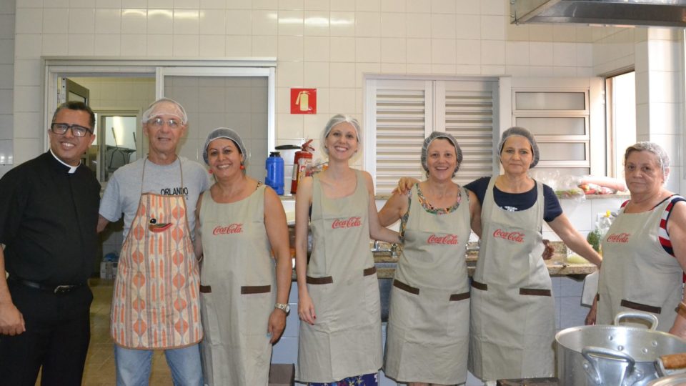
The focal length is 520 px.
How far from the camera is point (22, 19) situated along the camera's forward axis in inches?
173

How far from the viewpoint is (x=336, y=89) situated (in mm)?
4523

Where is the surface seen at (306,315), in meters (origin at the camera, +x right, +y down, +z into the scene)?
(-0.15, 0.49, 2.09)

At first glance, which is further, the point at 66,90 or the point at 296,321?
the point at 66,90

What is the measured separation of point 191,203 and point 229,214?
0.55 ft

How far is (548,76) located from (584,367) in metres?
4.23

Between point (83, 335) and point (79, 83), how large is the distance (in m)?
6.16

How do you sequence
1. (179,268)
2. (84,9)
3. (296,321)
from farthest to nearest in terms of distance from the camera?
1. (84,9)
2. (296,321)
3. (179,268)

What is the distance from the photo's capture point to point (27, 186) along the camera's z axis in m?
1.96

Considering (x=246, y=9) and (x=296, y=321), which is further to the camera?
(x=246, y=9)

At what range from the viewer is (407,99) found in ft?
15.6

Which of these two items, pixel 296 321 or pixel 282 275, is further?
pixel 296 321

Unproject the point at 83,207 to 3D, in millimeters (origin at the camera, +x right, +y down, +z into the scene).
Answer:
(-1030, 58, 2064)

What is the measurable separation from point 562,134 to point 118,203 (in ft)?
13.2

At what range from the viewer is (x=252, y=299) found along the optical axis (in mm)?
2018

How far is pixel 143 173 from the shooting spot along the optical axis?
2051 millimetres

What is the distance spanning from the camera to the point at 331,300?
83.5 inches

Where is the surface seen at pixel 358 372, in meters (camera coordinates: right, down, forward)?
(0.06, 0.74, 2.14)

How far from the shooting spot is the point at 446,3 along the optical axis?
461 cm

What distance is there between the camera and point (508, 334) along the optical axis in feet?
7.13

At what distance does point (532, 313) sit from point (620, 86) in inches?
142

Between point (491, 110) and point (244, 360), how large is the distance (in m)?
3.63

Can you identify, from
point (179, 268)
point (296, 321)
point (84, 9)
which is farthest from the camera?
point (84, 9)
